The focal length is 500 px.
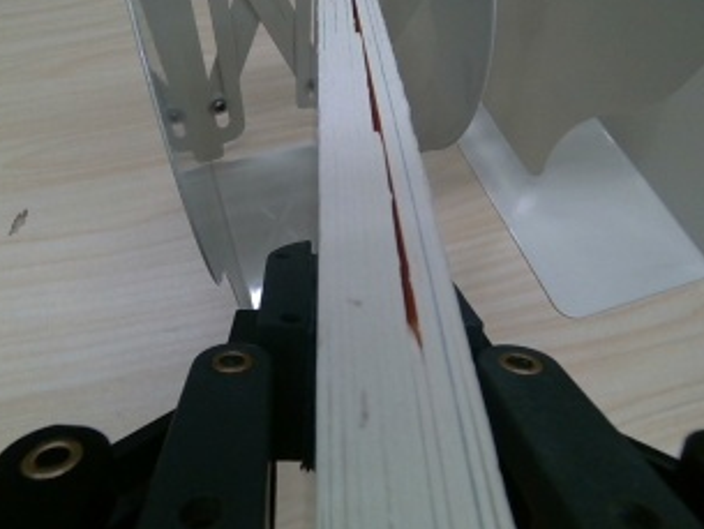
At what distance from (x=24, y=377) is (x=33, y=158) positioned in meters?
0.12

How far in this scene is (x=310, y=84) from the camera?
24.7 cm

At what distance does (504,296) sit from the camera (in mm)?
242

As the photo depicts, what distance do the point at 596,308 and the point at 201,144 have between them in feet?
0.68

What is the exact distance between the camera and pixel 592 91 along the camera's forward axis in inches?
7.97

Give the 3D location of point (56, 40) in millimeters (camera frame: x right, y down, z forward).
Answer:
(-188, -143, 301)

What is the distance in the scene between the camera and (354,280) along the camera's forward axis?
79 mm

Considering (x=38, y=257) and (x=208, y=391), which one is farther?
(x=38, y=257)

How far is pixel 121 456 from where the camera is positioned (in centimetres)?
6.7

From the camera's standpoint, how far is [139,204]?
9.82 inches

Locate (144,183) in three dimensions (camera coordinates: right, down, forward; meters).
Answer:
(-0.110, -0.043, 0.256)

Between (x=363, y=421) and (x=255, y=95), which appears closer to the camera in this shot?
(x=363, y=421)

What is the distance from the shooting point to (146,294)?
8.94 inches

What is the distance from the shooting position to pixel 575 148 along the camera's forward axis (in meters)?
0.29

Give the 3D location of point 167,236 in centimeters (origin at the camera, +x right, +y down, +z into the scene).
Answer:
(-9.2, -1.4, 24.2)

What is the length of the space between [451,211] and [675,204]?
112mm

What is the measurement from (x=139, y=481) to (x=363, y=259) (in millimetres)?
47

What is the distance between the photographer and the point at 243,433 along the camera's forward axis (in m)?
0.06

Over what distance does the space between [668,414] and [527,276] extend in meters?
0.08

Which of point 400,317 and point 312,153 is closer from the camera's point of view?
point 400,317

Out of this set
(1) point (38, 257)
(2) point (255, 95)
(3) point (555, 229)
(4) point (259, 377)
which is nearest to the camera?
(4) point (259, 377)

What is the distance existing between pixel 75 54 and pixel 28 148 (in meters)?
0.08

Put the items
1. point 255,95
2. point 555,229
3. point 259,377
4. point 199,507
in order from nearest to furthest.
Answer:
point 199,507, point 259,377, point 555,229, point 255,95
